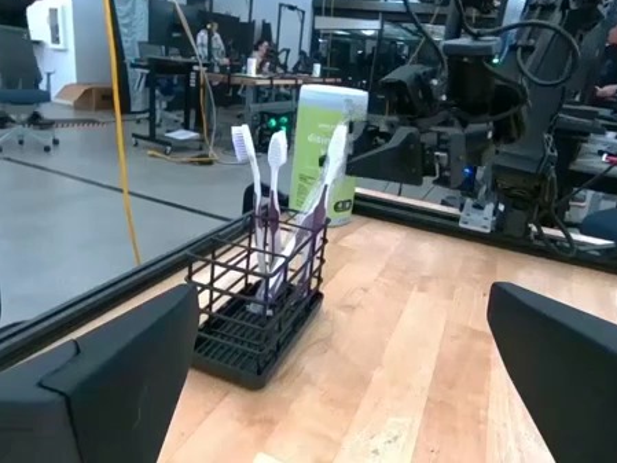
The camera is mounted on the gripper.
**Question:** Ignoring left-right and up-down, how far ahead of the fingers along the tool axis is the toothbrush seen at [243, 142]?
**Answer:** The toothbrush seen at [243, 142]: 11.3in.

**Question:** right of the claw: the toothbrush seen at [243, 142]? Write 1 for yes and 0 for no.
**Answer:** 0

